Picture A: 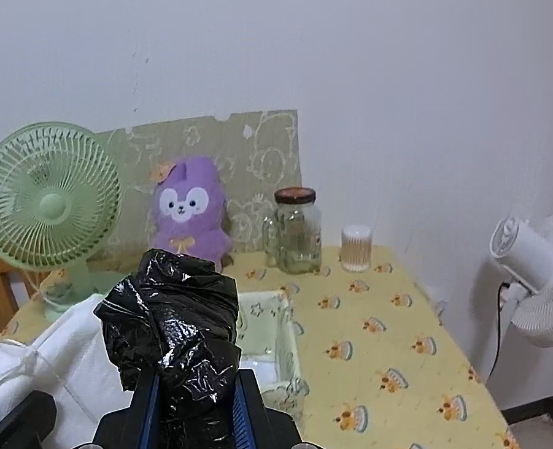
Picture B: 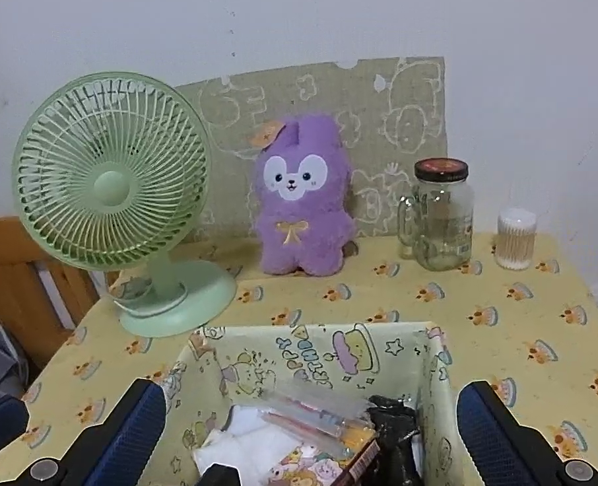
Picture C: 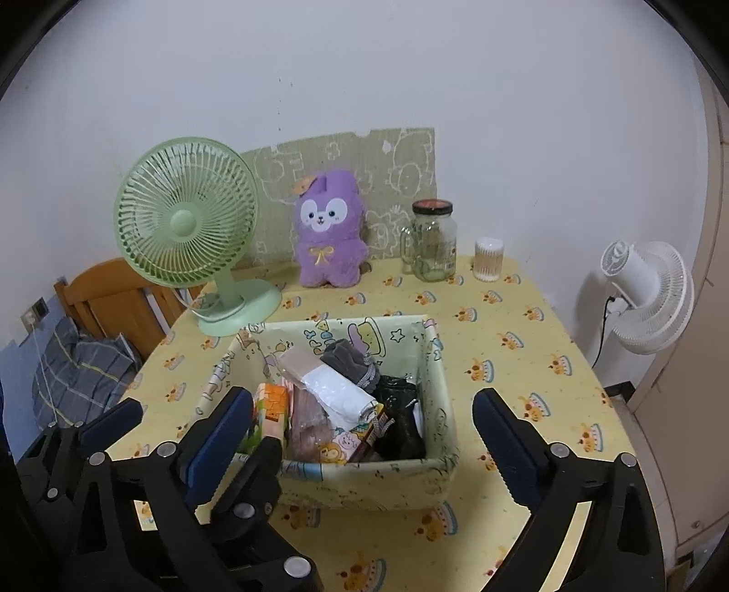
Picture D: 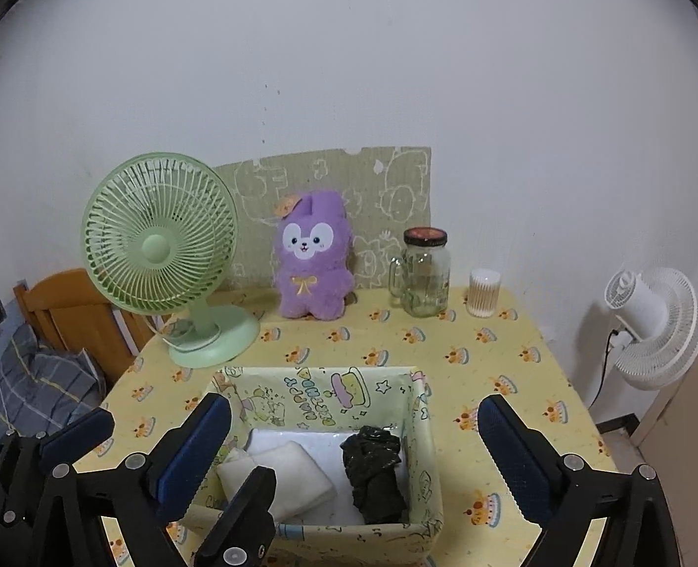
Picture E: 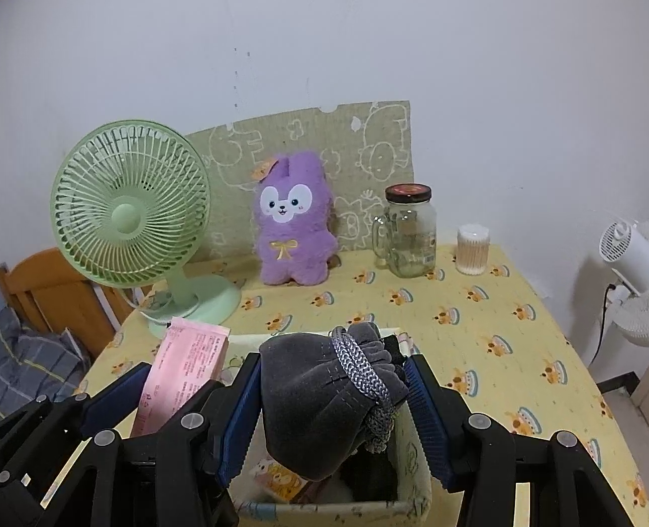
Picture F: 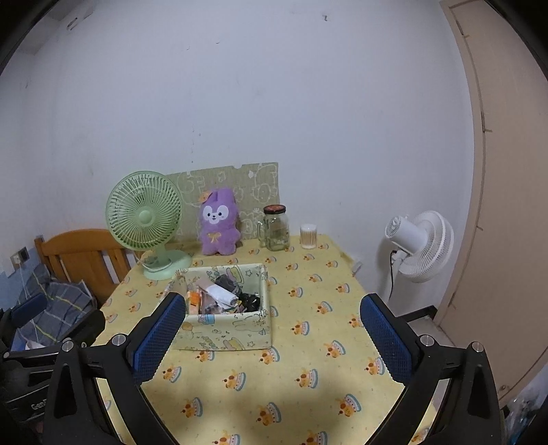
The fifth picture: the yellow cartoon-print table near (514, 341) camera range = 32.6 cm
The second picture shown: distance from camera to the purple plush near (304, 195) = 53.8 cm
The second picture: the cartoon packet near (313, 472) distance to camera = 22.9 cm
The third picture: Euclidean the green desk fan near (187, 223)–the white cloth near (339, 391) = 27.8 cm
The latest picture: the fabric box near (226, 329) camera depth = 31.1 cm
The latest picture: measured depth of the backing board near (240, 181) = 72.2 cm
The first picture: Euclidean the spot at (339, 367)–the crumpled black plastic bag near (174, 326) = 35.9 cm
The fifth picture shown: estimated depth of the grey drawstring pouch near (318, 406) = 9.3 cm
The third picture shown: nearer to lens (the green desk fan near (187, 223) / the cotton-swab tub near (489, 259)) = the green desk fan
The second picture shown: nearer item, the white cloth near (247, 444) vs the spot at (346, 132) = the white cloth near (247, 444)
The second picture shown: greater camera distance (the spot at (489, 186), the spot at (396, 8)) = the spot at (489, 186)
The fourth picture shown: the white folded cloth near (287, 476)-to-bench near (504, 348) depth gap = 18.8 cm
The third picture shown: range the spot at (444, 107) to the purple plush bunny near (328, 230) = 33.7 cm
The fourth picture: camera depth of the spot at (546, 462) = 5.9 cm
